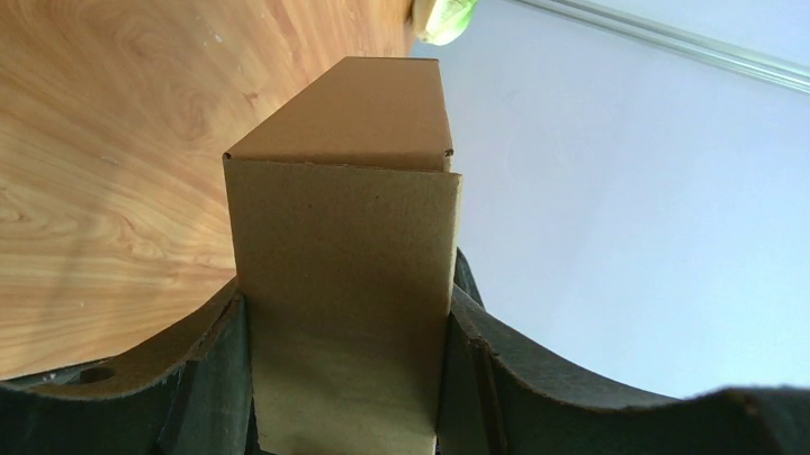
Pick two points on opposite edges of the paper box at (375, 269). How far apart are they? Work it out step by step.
True span ≈ 4.9 cm
Endpoints: (237, 269), (452, 269)
Apparent span = 452 - 237 = 215 px
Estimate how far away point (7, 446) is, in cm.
3.8
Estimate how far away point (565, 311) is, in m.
0.847
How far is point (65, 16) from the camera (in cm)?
18.8
